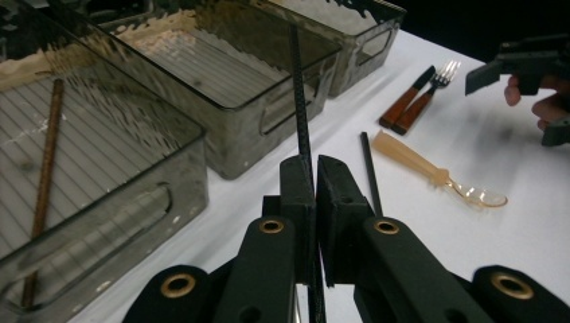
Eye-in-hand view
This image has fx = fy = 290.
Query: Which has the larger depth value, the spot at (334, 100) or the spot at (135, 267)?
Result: The spot at (334, 100)
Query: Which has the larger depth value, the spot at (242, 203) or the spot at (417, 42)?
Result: The spot at (417, 42)
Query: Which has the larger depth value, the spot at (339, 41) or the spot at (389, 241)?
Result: The spot at (339, 41)
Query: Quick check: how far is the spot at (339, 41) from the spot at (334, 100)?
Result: 7.2 cm
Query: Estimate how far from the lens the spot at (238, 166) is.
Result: 24.0 cm
